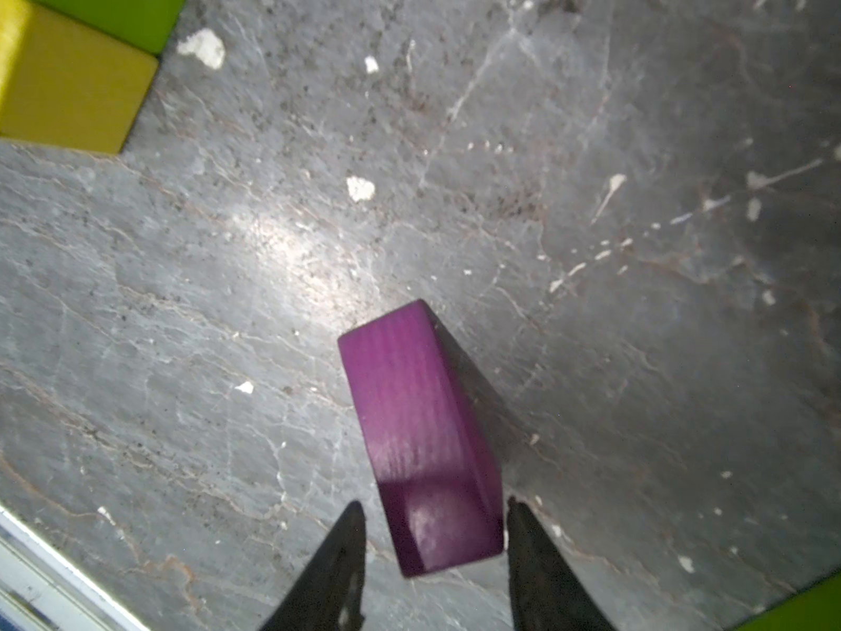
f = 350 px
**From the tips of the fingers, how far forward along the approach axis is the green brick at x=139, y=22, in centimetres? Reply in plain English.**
The forward distance from the fingertips along the gripper's axis to the green brick at x=139, y=22 is 4.1 cm.

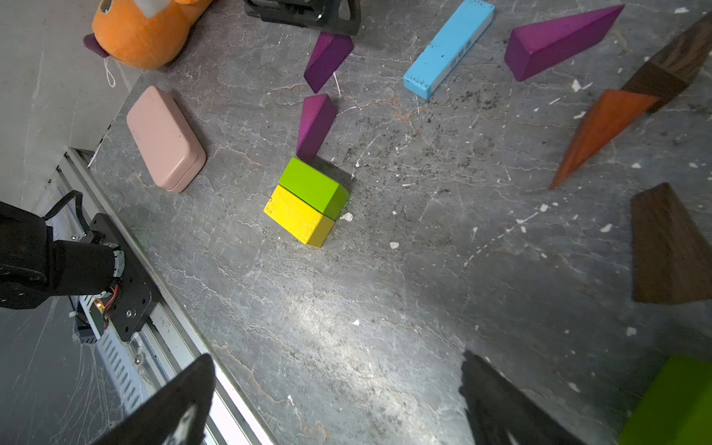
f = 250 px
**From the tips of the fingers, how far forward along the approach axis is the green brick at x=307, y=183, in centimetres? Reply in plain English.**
The forward distance from the fingertips along the gripper's axis to the green brick at x=307, y=183 is 16.0 cm.

